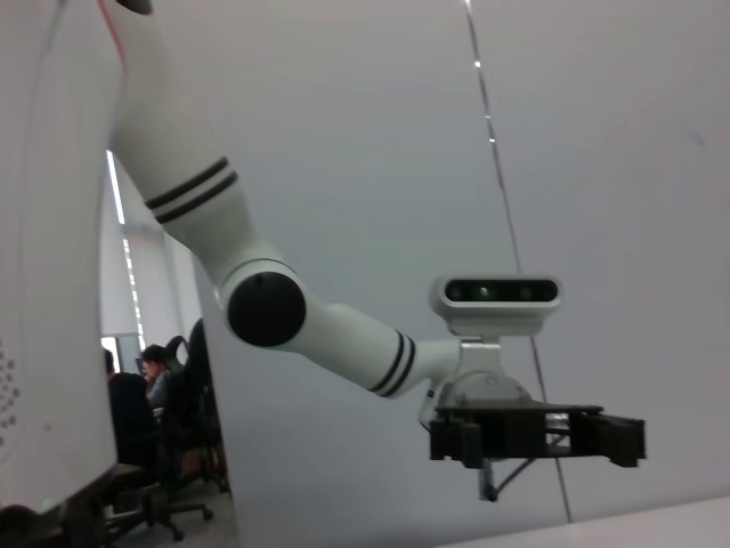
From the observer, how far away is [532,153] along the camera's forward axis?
0.851m

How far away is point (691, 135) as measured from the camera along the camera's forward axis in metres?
0.840

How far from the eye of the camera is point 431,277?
2.800 feet

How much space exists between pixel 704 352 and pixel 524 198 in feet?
0.926

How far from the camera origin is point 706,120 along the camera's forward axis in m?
0.839

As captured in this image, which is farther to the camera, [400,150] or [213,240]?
[400,150]

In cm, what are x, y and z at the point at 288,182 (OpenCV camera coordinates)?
(-10.6, -11.7, 86.0)

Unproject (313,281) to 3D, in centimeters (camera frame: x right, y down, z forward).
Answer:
(-7.4, 0.7, 85.8)

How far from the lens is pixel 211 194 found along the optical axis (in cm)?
48.8

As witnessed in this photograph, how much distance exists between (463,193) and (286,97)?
25.0 cm

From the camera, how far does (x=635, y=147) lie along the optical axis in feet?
2.769

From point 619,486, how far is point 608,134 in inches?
16.82

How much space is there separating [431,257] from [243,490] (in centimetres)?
36.7

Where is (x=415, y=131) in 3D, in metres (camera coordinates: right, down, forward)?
(0.053, -0.178, 0.856)

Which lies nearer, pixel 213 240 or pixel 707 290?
pixel 213 240

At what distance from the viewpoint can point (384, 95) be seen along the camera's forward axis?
2.811 ft

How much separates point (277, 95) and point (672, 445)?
64.2cm

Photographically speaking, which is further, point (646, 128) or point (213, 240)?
point (646, 128)

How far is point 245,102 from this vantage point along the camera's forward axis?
0.862 metres

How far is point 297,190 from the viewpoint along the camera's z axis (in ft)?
2.820

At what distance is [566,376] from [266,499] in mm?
396
